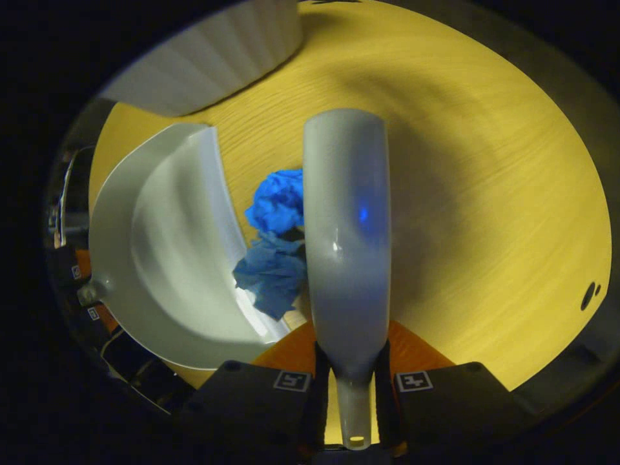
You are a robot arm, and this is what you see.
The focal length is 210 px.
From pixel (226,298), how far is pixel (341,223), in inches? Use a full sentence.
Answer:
The Euclidean distance from pixel (226,298) to pixel (341,223) measures 5.6 inches.
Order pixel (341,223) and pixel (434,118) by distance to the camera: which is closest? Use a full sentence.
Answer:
Between pixel (341,223) and pixel (434,118), the lens is nearest to pixel (341,223).
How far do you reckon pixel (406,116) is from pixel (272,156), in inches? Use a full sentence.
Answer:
The straight-line distance between pixel (406,116) and pixel (272,156) is 4.4 inches.
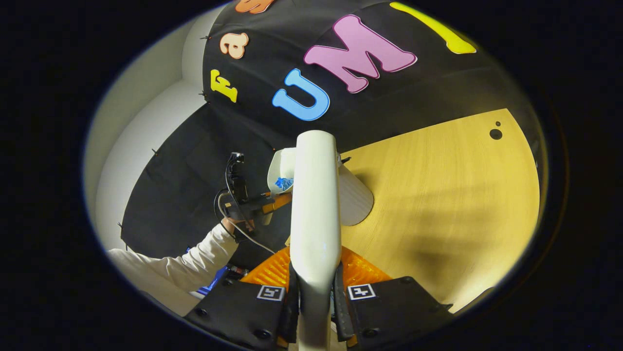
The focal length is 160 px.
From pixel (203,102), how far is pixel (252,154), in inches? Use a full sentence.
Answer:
The Euclidean distance from pixel (203,102) to pixel (252,154) measures 47.3 inches.
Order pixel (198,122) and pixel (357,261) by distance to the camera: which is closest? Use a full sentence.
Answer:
Between pixel (198,122) and pixel (357,261), the lens is nearest to pixel (357,261).
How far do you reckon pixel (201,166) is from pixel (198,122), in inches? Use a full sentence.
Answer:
The straight-line distance between pixel (201,166) and pixel (198,122) is 27.3 inches.
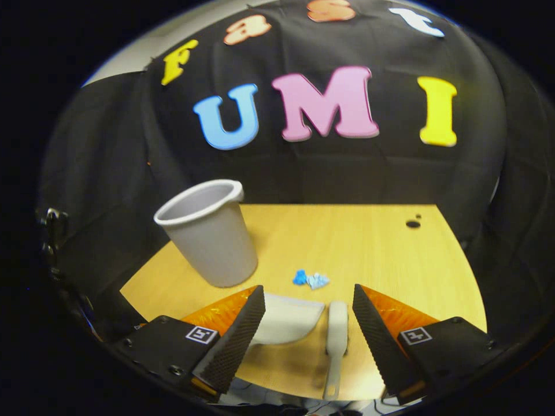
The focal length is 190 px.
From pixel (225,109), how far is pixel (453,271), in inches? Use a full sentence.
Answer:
The Euclidean distance from pixel (225,109) to pixel (453,271) measures 37.0 inches.
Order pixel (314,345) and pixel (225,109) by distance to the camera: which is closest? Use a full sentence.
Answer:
Between pixel (314,345) and pixel (225,109), the lens is nearest to pixel (314,345).
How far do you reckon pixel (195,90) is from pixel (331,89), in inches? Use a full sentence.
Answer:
The straight-line distance between pixel (195,90) and pixel (331,89) is 21.9 inches.
